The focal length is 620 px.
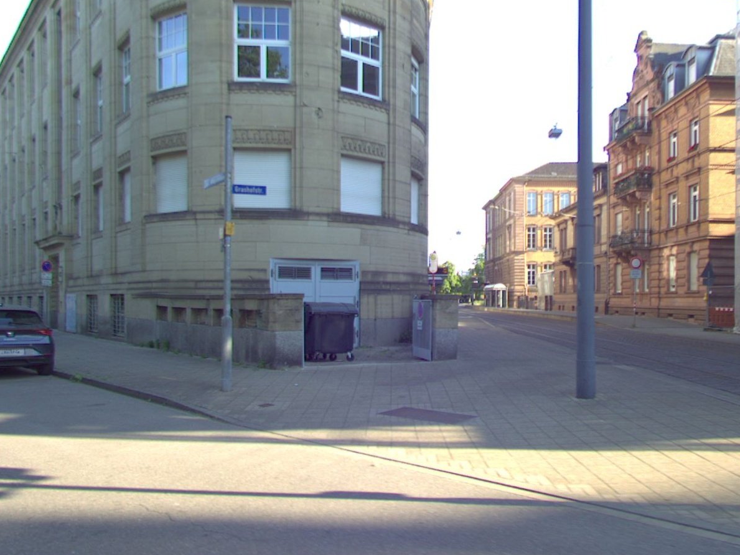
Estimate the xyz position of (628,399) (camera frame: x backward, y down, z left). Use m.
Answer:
(-8.96, 1.78, -3.89)

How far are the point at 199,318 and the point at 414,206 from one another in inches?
366

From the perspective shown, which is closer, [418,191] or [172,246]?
[172,246]

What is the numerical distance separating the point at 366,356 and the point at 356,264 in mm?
3008

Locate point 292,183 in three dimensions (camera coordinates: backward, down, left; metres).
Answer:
(-18.59, -2.67, 2.24)

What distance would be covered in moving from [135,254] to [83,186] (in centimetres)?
755

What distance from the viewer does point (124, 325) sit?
68.4ft

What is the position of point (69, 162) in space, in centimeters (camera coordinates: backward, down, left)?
(-2839, -483, 1291)

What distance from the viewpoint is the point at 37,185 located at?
111 feet

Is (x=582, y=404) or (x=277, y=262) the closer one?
(x=582, y=404)

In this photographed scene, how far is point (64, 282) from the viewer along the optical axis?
2801 centimetres

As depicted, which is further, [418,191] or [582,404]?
[418,191]

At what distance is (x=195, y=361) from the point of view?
1580 centimetres

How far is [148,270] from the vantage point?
64.6 feet

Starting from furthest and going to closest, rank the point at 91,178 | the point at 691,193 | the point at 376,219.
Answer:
the point at 691,193, the point at 91,178, the point at 376,219

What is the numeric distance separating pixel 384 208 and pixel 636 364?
9435mm

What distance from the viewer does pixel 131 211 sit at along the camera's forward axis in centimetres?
2072

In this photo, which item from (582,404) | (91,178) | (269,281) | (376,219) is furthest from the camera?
(91,178)

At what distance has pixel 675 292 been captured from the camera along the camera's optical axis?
34242mm

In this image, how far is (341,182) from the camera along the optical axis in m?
19.4

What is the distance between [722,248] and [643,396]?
25.4 metres

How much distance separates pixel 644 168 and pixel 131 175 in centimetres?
2944

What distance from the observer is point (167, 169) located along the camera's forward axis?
19.9 m
